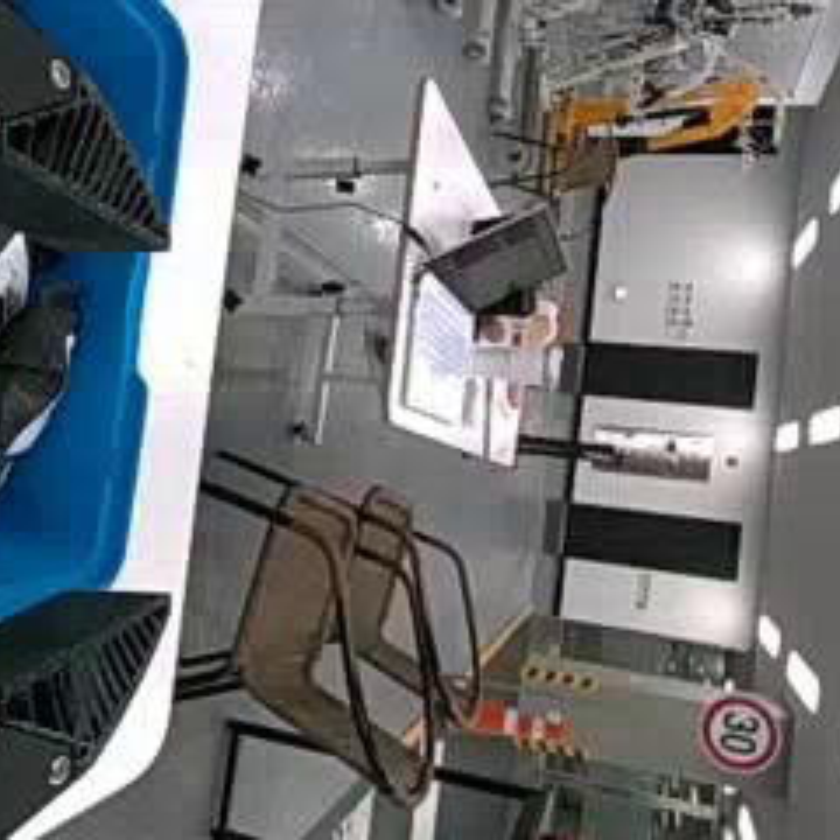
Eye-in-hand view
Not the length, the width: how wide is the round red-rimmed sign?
~0.5 m
